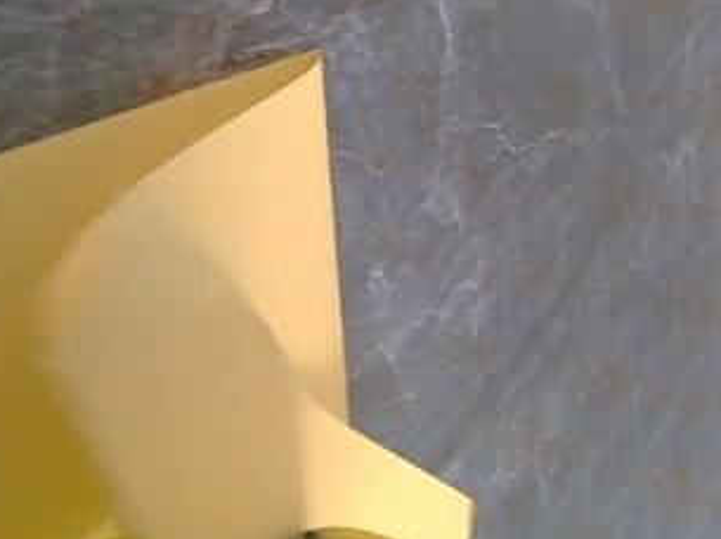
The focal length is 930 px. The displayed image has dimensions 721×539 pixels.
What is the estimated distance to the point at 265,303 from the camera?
4.51 inches

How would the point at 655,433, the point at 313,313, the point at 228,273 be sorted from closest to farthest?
the point at 228,273 → the point at 313,313 → the point at 655,433

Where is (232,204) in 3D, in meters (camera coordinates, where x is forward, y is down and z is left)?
(0.105, -0.007, 0.015)

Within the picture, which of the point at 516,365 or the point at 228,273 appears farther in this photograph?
the point at 516,365

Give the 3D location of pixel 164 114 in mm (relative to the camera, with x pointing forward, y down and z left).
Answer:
(97, -16, 21)

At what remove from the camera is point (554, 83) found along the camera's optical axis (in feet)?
0.609

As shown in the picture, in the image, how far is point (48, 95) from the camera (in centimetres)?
8.4

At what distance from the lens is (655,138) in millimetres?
247

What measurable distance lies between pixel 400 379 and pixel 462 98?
4.7 cm

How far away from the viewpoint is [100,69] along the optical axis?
89mm

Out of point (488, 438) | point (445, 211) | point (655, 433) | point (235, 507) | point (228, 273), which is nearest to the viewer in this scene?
point (235, 507)

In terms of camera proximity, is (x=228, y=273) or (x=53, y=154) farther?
(x=228, y=273)

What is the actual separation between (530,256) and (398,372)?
5.1 centimetres

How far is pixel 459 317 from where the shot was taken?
168mm

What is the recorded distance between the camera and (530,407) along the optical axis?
20.5 cm

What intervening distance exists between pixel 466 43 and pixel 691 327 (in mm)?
193

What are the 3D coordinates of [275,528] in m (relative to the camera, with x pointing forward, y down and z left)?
(0.091, 0.025, 0.008)

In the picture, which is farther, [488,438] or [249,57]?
[488,438]

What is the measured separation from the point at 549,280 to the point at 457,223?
0.048m

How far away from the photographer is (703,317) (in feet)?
1.067

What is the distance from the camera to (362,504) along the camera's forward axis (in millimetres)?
143

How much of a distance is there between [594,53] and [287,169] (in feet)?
0.353

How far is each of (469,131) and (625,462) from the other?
5.99 inches
